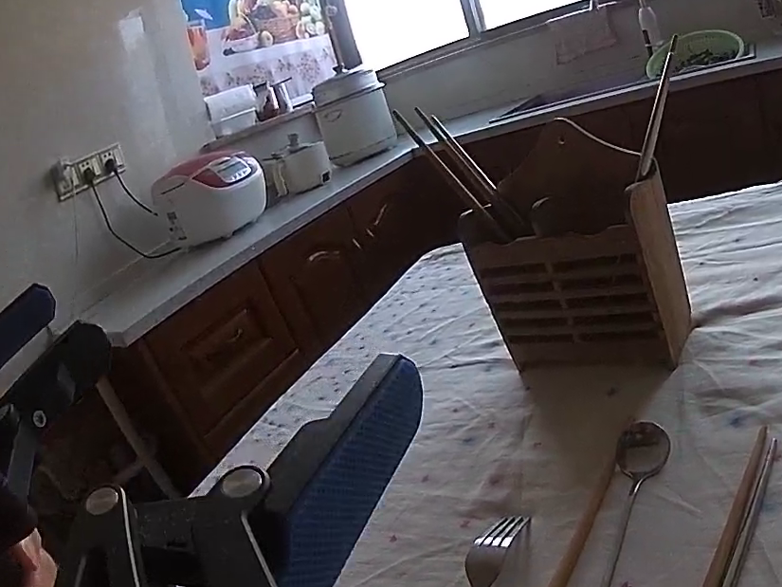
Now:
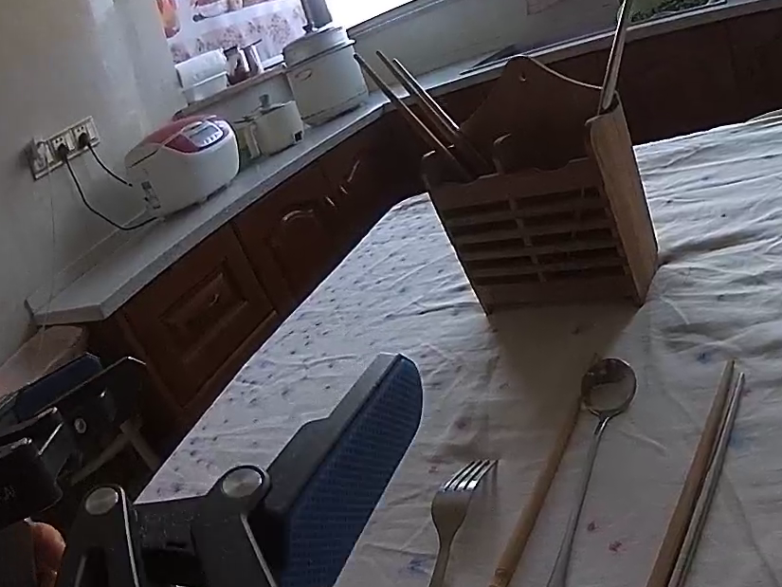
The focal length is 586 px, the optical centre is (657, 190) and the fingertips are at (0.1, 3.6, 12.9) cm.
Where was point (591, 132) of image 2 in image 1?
[630, 199]
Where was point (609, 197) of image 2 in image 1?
[645, 263]
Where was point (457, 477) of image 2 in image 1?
[490, 533]
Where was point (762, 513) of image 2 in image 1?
out of view
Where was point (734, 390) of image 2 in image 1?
[766, 455]
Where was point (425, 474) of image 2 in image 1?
[456, 529]
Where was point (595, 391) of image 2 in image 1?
[629, 454]
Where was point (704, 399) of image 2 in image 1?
[737, 464]
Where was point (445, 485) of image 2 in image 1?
[479, 541]
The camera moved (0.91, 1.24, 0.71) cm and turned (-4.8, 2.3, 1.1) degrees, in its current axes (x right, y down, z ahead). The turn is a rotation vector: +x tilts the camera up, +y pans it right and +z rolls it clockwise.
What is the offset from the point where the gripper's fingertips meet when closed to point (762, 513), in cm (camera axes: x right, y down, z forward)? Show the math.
In image 1: out of view, so can't triangulate
Depth ≈ 23.0 cm
Right of the camera ≈ 4.7 cm
Down from the camera ≈ 14.4 cm
Offset = (right, down, depth) − fingertips = (4.7, 14.4, 23.0) − (0.1, 3.6, 12.9) = (4.6, 10.8, 10.1) cm
Would closing now pinch that exact spot? no
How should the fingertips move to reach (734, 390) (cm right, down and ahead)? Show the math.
In image 1: (766, 455)
Lens distortion: too large to triangulate
Depth ≈ 31.0 cm
Right of the camera ≈ 4.3 cm
Down from the camera ≈ 11.1 cm
Offset = (right, down, depth) − fingertips = (4.3, 11.1, 31.0) − (0.1, 3.6, 12.9) = (4.2, 7.5, 18.1) cm
Would closing now pinch that exact spot? no
